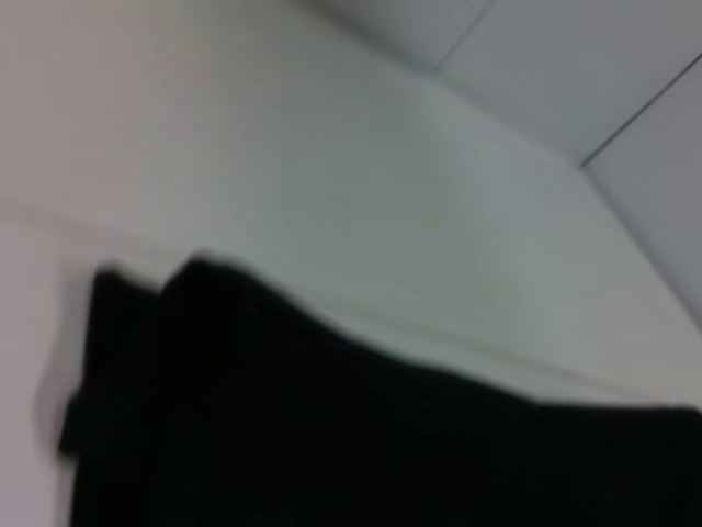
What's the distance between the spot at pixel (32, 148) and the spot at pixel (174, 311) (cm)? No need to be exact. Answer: 12 cm.
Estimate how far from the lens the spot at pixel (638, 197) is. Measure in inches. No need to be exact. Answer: 46 in.
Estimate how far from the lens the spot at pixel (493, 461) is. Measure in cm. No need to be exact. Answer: 44 cm.
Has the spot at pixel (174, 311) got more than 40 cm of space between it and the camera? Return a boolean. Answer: False
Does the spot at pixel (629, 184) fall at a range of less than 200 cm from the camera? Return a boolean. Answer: True
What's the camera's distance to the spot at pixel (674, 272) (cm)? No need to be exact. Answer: 108 cm.
